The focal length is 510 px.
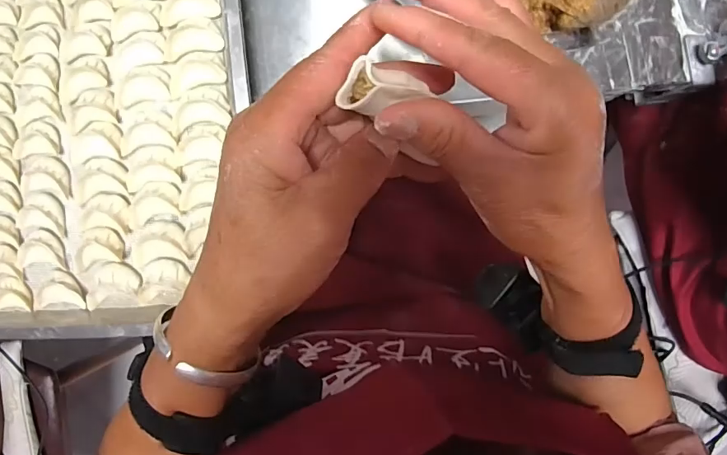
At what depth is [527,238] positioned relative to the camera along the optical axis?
205 mm

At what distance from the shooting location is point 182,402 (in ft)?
0.75

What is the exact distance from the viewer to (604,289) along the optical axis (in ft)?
0.74

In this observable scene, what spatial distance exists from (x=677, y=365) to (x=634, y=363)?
0.42 m

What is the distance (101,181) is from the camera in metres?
0.40

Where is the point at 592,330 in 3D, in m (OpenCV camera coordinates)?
(0.121, 0.057, 0.245)

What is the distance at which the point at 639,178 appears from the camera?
1.776ft

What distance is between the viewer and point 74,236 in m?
0.41

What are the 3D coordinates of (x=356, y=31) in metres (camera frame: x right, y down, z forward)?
(-0.002, -0.080, 0.198)

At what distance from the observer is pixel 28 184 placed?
0.41 m

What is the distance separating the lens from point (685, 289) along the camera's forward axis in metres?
0.49

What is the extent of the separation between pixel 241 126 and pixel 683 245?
515 millimetres

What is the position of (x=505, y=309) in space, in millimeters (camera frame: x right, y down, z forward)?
(88, 52, 303)

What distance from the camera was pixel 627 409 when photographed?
0.902 feet
